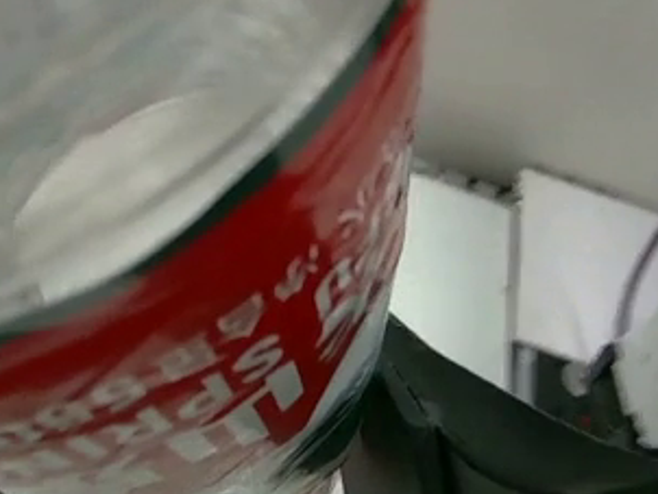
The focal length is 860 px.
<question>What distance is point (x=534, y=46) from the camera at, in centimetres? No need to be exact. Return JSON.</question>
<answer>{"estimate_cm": 71}</answer>
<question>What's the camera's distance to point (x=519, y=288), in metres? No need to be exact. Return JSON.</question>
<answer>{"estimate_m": 0.72}</answer>
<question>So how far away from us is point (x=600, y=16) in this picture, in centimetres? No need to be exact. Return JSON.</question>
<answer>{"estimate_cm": 68}</answer>
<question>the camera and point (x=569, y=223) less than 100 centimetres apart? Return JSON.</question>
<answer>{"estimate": true}</answer>
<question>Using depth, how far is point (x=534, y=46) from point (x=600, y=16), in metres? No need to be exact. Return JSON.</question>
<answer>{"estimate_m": 0.05}</answer>
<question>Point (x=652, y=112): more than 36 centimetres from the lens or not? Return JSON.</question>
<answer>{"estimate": true}</answer>
